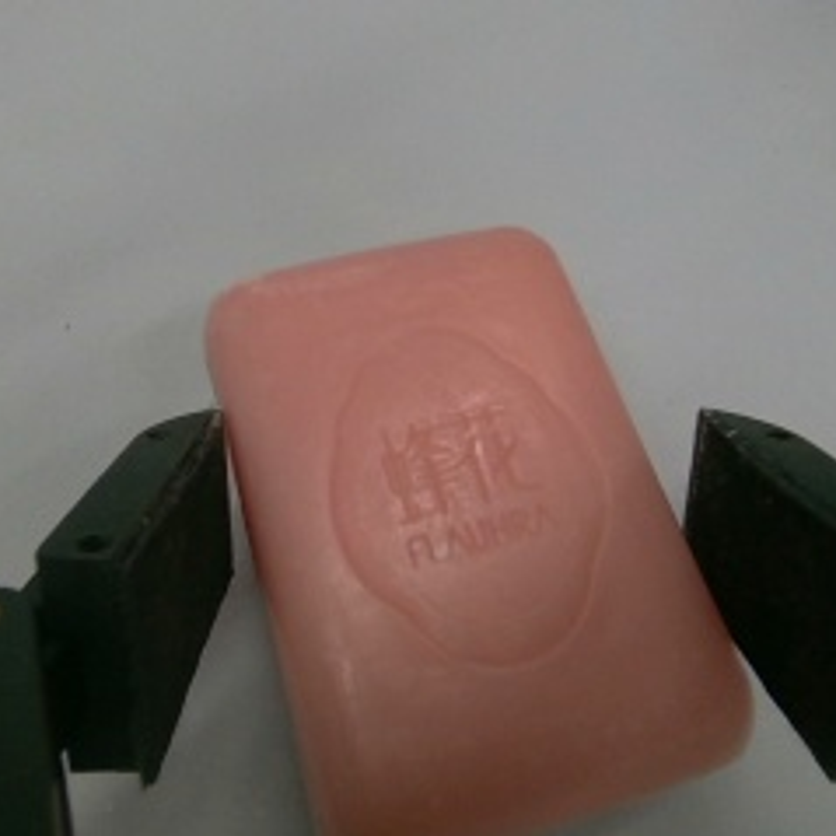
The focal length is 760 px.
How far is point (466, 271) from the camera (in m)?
0.105
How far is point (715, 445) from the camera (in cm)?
8.6
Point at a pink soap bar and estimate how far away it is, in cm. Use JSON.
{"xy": [508, 662], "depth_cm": 8.3}
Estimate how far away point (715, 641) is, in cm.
7.6
